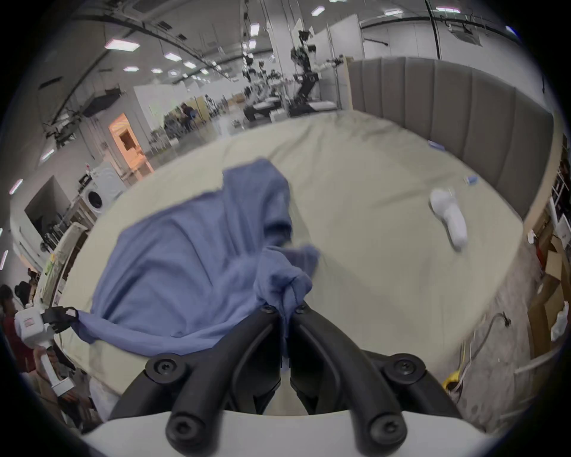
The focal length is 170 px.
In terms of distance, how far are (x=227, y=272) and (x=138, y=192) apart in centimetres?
88.9

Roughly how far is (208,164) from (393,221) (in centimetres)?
65.9

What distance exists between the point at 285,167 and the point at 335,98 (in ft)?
11.54

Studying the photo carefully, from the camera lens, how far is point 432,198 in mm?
259

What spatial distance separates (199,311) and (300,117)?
42.48 inches

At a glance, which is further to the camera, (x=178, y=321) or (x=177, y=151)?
(x=177, y=151)

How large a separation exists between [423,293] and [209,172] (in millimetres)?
656

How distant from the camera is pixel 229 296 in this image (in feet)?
0.69

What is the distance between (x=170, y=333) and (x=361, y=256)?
12.30 inches

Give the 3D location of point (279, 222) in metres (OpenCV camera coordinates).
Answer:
(-0.010, -0.011, 0.282)

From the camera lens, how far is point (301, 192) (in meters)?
0.35

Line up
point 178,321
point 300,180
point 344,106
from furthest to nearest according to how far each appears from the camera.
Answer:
point 344,106 > point 300,180 > point 178,321

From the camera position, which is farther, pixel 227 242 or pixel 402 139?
pixel 402 139

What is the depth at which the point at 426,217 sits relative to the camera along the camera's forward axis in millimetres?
243

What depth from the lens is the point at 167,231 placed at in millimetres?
342

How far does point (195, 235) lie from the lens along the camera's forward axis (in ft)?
1.00

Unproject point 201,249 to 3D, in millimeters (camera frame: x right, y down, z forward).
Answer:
(-150, 36, 279)

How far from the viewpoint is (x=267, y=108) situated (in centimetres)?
317.4

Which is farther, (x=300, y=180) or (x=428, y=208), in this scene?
(x=300, y=180)

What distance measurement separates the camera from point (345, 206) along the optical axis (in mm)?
301

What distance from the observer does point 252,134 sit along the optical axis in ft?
2.62

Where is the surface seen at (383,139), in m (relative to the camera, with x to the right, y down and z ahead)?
(0.350, -0.321, 0.484)

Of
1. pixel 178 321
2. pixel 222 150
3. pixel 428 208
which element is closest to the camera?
pixel 178 321
